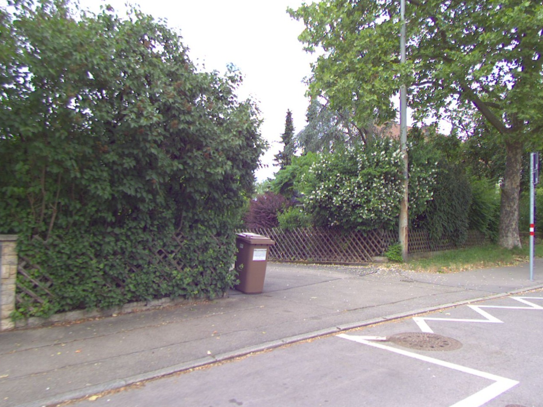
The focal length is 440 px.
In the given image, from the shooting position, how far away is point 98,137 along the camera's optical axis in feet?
19.9

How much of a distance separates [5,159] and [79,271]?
1.68m

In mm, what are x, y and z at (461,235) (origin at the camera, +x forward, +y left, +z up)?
(16820, -7145, -1173)

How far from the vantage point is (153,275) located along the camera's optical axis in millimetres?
6445

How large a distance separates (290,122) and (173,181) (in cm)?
3704

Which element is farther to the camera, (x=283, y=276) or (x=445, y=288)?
(x=283, y=276)

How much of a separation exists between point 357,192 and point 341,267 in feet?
6.76

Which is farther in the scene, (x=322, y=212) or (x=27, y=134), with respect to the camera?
(x=322, y=212)

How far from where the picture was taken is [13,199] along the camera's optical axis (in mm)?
5548

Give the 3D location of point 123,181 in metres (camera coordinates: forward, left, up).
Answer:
(5.81, 2.00, 0.28)

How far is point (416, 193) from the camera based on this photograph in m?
12.8

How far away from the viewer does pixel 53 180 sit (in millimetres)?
5618

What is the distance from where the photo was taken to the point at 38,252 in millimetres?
5390

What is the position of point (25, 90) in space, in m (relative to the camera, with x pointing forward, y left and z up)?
(4.53, 2.61, 1.15)

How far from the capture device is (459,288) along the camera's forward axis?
913 centimetres

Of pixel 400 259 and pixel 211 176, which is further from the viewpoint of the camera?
pixel 400 259

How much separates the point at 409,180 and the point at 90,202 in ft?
30.7

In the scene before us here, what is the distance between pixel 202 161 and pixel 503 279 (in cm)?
777

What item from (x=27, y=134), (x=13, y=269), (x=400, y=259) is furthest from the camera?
(x=400, y=259)

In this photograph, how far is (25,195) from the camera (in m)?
5.34

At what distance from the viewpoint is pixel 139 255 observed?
6269 mm

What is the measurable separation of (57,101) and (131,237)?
2081 mm

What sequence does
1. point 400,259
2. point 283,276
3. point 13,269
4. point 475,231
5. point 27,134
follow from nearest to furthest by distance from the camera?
point 27,134
point 13,269
point 283,276
point 400,259
point 475,231
